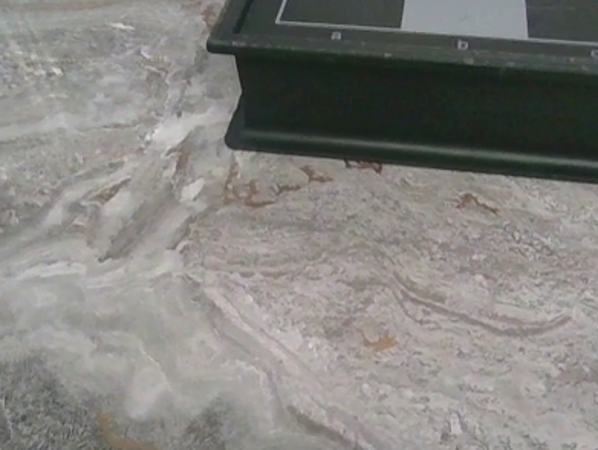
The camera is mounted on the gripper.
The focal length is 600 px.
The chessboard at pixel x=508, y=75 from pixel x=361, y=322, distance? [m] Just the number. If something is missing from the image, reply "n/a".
0.086
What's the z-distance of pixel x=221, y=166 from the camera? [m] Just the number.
0.219
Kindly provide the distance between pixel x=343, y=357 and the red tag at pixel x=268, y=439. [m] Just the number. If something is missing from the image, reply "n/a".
n/a
